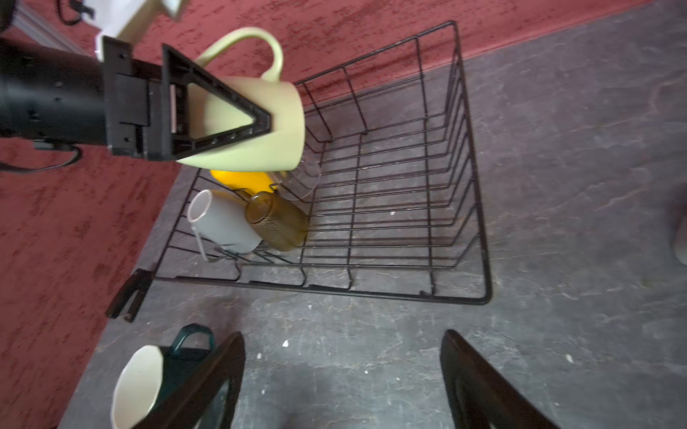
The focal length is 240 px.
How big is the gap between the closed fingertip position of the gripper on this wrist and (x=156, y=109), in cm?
16.8

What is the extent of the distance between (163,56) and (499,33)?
0.515 meters

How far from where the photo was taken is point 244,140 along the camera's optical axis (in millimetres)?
195

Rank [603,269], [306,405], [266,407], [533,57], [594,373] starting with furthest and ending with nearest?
[533,57], [266,407], [306,405], [603,269], [594,373]

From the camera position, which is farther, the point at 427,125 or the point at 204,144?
the point at 427,125

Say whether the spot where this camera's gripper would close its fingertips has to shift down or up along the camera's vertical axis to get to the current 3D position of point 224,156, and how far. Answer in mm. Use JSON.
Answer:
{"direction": "up", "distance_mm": 92}

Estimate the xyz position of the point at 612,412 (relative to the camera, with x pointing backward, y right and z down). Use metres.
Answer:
(-0.204, 0.232, 0.161)

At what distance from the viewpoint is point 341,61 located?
504 millimetres

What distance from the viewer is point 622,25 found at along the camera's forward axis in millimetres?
339

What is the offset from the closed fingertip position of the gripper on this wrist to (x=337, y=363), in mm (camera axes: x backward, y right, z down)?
(-217, -2, 135)

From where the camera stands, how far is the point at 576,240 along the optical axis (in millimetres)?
262

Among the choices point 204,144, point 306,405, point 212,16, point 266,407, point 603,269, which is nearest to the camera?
point 204,144

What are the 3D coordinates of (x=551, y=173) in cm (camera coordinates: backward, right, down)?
(-30.0, 26.5, -4.2)

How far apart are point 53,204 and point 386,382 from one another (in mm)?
769

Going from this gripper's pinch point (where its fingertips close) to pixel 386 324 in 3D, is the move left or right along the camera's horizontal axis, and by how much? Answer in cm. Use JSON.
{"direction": "right", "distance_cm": 6.0}

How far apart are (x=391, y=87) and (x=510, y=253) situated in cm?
35.6

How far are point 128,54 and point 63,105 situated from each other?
1.96 inches

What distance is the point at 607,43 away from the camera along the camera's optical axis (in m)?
0.337

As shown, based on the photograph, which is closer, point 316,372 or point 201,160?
point 201,160

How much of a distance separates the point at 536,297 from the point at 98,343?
2.702 ft

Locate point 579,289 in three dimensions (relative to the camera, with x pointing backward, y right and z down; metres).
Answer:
(-0.245, 0.245, 0.076)

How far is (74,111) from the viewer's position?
15.0 centimetres

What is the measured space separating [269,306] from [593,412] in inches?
15.03

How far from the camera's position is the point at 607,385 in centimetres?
21.1

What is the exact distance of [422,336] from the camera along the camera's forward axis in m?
0.286

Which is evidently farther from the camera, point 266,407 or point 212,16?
point 212,16

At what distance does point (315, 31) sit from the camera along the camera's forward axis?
458mm
